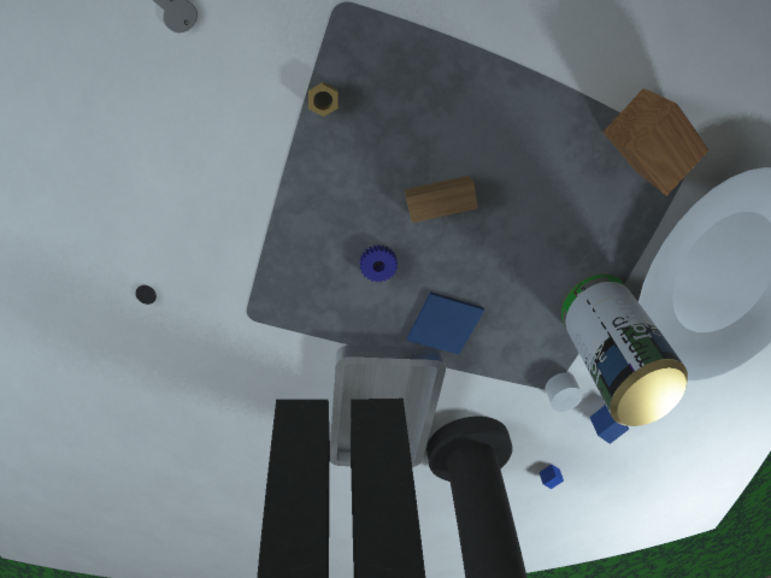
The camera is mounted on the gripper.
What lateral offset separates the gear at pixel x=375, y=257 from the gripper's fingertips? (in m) 0.028 metres right, more or less.
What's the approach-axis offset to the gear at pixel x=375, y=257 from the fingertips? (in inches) The gear at pixel x=375, y=257: 10.5 inches.
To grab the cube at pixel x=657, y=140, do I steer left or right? Right for the cube at pixel x=657, y=140.
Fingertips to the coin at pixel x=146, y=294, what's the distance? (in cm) Distance is 35.4 centimetres.
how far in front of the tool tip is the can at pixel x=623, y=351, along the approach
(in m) Approximately 0.178 metres.
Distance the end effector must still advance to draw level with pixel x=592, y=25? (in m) About 0.277 metres, forward only.
